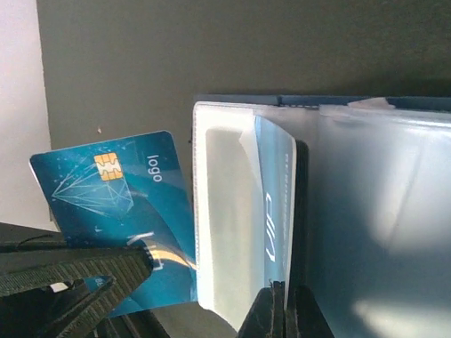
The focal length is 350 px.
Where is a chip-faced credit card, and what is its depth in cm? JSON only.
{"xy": [113, 214], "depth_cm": 14.4}
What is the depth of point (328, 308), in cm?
10.9
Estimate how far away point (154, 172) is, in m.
0.145
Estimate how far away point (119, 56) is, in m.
0.231
